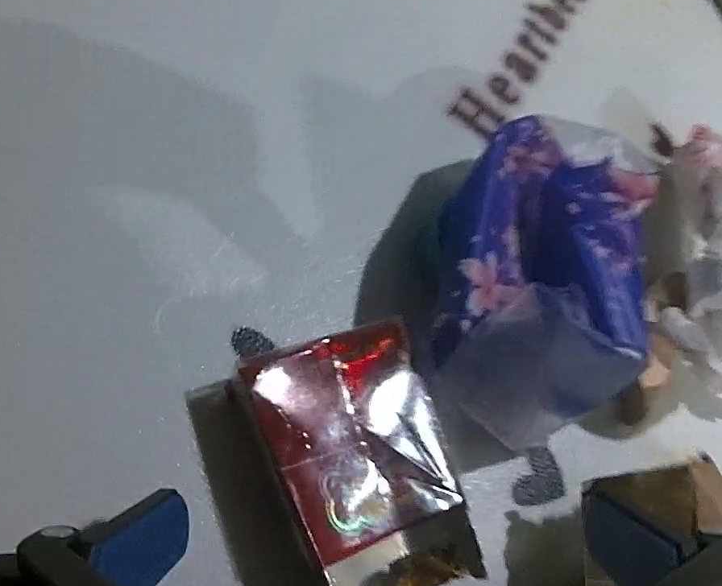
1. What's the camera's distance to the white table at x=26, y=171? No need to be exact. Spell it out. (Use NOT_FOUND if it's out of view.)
nineteen centimetres
